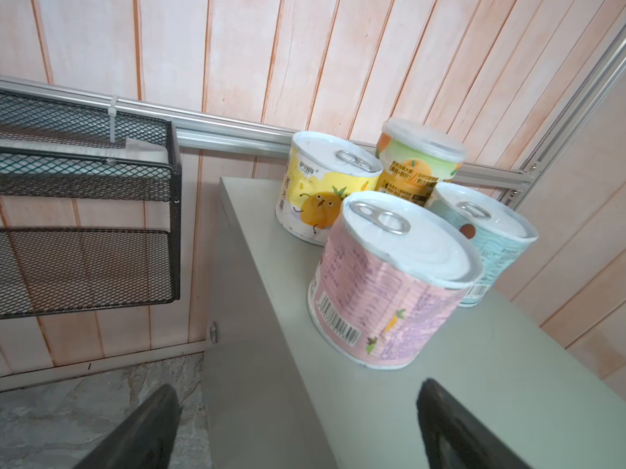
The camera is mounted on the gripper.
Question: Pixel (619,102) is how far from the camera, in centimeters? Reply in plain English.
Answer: Pixel (619,102) appears at a camera distance of 56.1 cm.

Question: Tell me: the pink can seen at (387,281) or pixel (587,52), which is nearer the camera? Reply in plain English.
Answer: Of pixel (587,52) and the pink can seen at (387,281), the one nearer the lens is the pink can seen at (387,281).

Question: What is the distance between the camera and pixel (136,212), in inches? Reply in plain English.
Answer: The z-distance from the camera to pixel (136,212) is 13.7 in.

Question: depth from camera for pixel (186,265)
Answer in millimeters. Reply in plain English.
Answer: Seen from the camera, pixel (186,265) lies at a depth of 424 mm.

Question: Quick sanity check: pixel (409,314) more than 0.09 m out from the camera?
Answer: yes

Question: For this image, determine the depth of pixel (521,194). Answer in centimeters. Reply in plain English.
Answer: Along the camera's viewing axis, pixel (521,194) is 67.5 cm out.

